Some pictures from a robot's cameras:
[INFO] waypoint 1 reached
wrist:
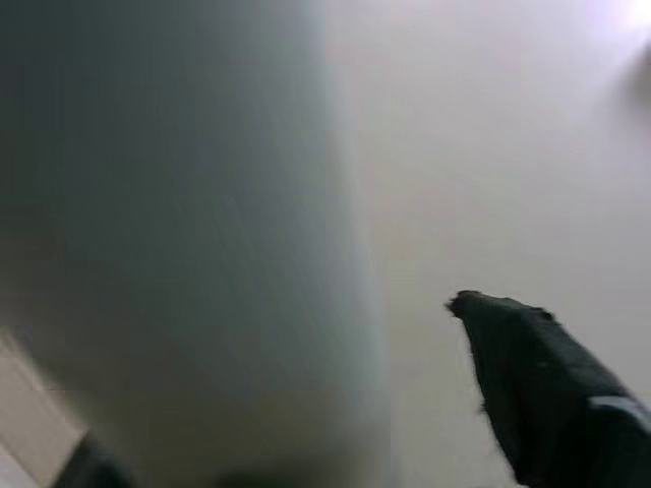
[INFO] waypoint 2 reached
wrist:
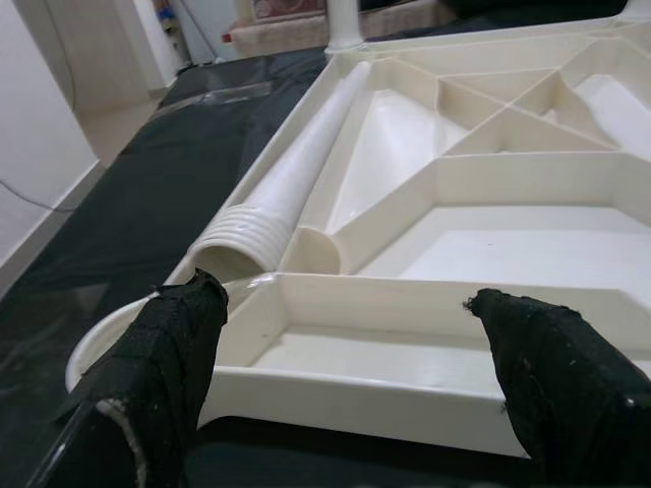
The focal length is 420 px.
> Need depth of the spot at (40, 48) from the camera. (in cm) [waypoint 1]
Somewhere near 4.5 centimetres.
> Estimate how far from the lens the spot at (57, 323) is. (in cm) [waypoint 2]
The spot at (57, 323) sits about 24.2 centimetres away.
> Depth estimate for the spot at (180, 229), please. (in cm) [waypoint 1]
The camera is 5.5 centimetres from the spot at (180, 229).
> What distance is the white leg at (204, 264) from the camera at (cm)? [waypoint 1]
The white leg at (204, 264) sits about 5.8 centimetres away.
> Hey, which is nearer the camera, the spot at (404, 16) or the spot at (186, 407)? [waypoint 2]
Looks like the spot at (186, 407).
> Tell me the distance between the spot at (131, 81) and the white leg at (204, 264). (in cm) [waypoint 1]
About 2.5 centimetres apart.
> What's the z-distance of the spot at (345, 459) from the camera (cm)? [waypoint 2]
About 14.1 centimetres from the camera.
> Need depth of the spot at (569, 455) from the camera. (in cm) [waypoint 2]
Looks like 6.7 centimetres.
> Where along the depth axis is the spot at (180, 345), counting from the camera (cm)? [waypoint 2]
About 7.4 centimetres from the camera.
